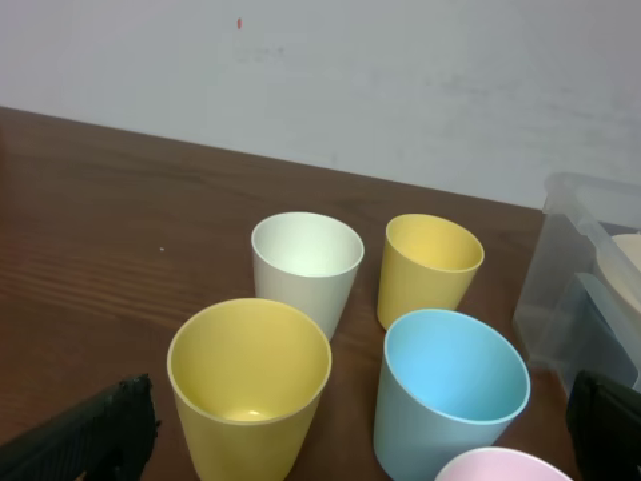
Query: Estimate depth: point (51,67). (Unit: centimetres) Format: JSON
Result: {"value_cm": 59.5}
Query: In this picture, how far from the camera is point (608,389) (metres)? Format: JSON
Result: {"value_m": 0.070}
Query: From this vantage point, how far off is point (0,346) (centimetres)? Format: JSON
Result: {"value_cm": 30.0}
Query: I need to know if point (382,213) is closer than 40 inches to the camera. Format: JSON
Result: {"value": true}
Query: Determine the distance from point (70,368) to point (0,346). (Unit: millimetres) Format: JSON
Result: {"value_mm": 51}
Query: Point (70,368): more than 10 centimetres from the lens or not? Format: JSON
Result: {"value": true}
